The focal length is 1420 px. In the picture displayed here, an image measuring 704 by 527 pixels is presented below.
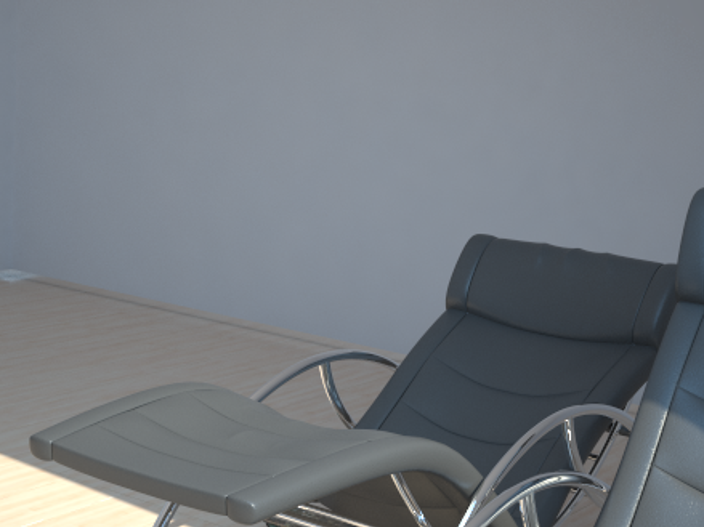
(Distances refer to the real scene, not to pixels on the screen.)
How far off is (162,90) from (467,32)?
1.90m

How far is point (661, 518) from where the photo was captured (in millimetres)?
3122

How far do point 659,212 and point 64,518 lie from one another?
2.85 metres

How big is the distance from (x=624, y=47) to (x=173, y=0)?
258 centimetres

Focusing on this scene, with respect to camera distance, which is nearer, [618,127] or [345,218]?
[618,127]

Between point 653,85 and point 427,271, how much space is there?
142cm

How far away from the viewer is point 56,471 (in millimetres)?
4931

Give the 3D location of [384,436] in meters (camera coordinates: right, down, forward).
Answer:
(0.07, 0.38, 3.11)

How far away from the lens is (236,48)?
23.8 feet

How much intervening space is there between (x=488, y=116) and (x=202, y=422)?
3535 millimetres

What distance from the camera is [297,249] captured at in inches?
281

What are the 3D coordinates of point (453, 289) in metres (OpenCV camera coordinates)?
(0.31, 0.08, 4.43)

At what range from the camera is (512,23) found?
248 inches

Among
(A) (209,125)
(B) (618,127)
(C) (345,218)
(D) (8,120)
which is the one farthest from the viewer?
(D) (8,120)

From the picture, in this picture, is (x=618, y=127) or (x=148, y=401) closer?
(x=148, y=401)

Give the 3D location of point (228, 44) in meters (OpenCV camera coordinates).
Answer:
(-0.63, -1.12, 7.27)

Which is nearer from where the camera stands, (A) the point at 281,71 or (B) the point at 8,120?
(A) the point at 281,71

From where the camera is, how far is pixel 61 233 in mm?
8121

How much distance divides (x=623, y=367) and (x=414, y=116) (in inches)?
113

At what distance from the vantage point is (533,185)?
6330 mm

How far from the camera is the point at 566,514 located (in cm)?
379

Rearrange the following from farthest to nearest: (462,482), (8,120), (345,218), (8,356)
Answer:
(8,120)
(345,218)
(8,356)
(462,482)

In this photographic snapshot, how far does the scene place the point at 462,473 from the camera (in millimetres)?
3218
